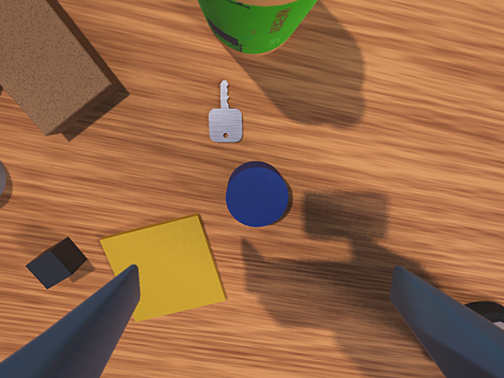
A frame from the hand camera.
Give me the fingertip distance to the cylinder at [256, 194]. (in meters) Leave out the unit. 0.116
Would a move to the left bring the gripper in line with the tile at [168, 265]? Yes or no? yes
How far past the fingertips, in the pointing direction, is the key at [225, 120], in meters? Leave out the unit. 0.135
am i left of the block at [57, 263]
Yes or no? no
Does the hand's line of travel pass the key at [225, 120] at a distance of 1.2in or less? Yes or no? no
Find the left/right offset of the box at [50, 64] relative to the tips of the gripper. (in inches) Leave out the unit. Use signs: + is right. -5.5
